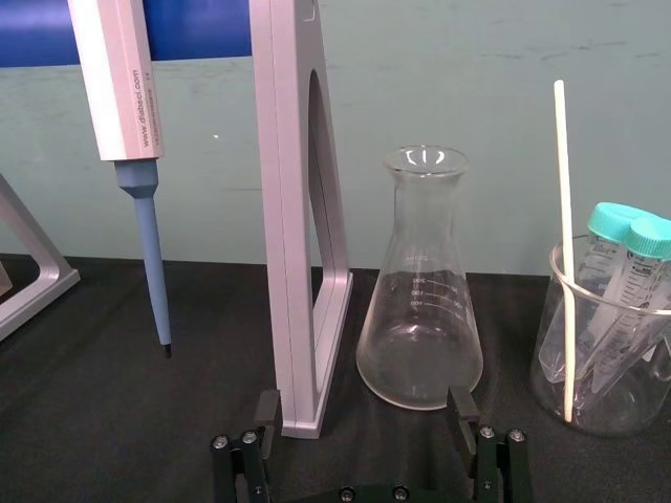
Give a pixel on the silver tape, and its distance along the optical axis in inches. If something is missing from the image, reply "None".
None
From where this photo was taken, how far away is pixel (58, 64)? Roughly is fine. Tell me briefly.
The distance from the camera to pixel (58, 64) is 8 inches.
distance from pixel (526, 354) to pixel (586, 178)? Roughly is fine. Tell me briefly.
Pixel (586, 178) lies at a distance from pixel (526, 354) of about 16 inches.
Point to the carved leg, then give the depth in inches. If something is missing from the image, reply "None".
None
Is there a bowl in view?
No.
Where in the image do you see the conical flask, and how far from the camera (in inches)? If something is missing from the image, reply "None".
(419, 304), 9 inches
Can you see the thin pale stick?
Yes.
